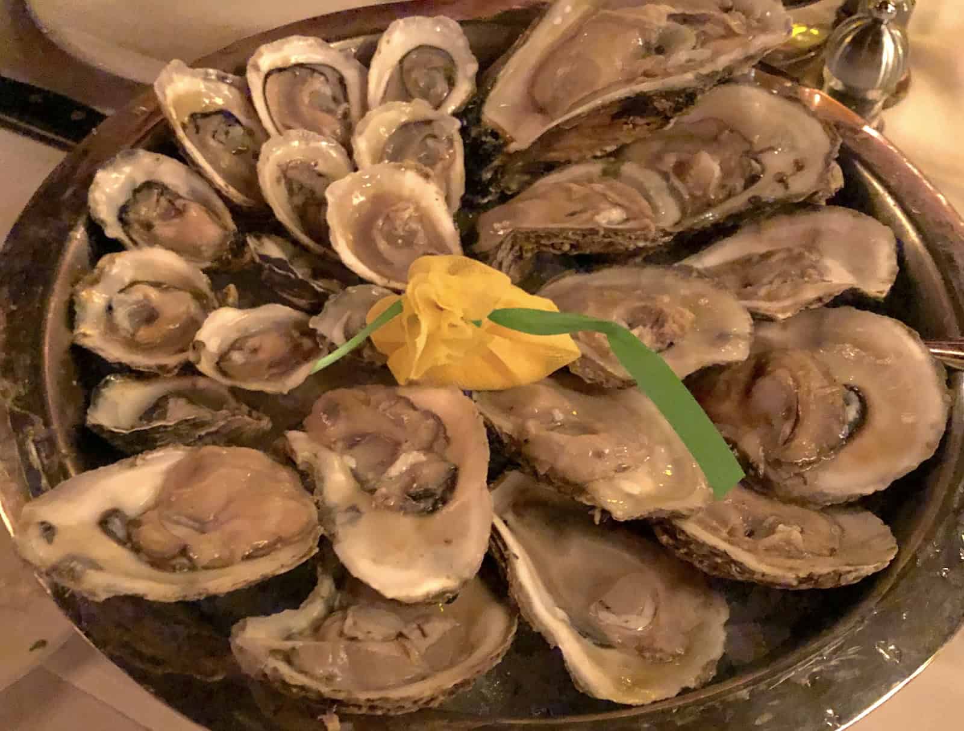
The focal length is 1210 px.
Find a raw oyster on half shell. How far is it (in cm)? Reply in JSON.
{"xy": [171, 525], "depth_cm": 39.0}
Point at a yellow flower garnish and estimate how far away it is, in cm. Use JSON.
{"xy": [466, 329], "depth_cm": 40.5}
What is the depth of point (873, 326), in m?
0.447
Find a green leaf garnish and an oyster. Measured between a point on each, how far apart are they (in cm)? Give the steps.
Green leaf garnish: at (647, 382), depth: about 36.4 cm
Oyster: at (671, 182), depth: about 49.4 cm
Difference in the image plane: about 8.5 cm
Depth difference = 49.4 - 36.4 = 13.0 cm
Distance = sqrt(difference in the image plane^2 + depth difference^2) = sqrt(8.5^2 + 13.0^2) = 15.5 cm
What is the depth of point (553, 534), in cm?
42.3
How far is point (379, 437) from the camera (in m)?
0.418
